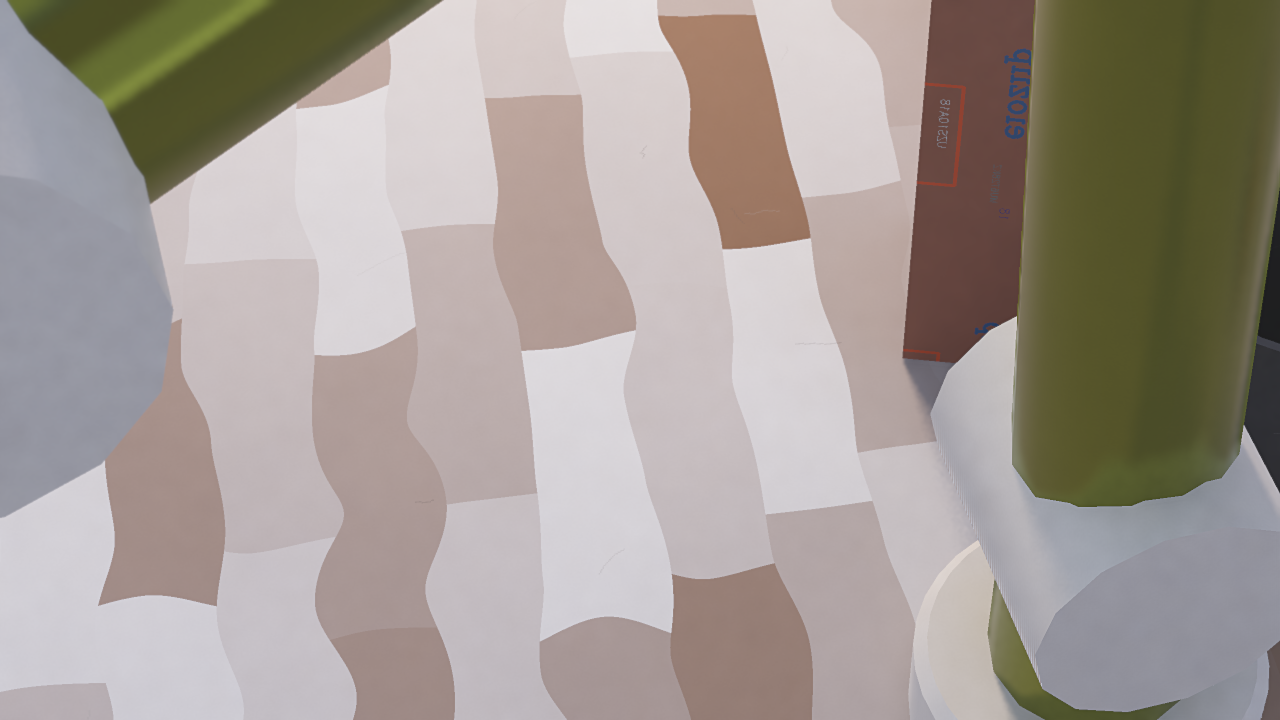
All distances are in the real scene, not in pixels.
(1) What's the spatial distance between pixel (1124, 87) and pixel (353, 664)? Answer in a sentence.
Solution: The distance separating pixel (1124, 87) and pixel (353, 664) is roughly 14.4 inches.
(2) I'd like the distance from the camera to pixel (1124, 87). Answer in a sentence.
Solution: In camera coordinates, pixel (1124, 87) has a depth of 26.6 inches.
(3) How far does pixel (1233, 1) lie from the point of view of this shot? Answer in a sentence.
Solution: Relative to the camera, pixel (1233, 1) sits at a depth of 25.7 inches.
(4) From the camera, how far is pixel (854, 250)? Answer in a sentence.
Solution: The z-distance from the camera to pixel (854, 250) is 41.4 inches.
(5) distance camera pixel (967, 223)
Answer in a sentence.
Solution: Looking through the camera, pixel (967, 223) is about 37.9 inches away.
